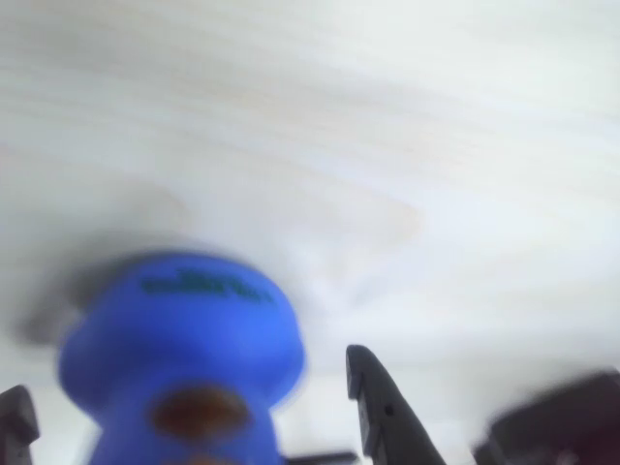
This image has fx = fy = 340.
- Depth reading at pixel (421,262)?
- approx. 115 millimetres
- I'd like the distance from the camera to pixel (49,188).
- approx. 87 millimetres
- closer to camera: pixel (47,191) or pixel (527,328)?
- pixel (47,191)
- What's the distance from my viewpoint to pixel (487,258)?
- approx. 118 millimetres
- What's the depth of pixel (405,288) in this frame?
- approx. 121 millimetres
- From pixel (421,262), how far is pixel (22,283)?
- approx. 127 millimetres
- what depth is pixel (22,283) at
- approx. 101 millimetres
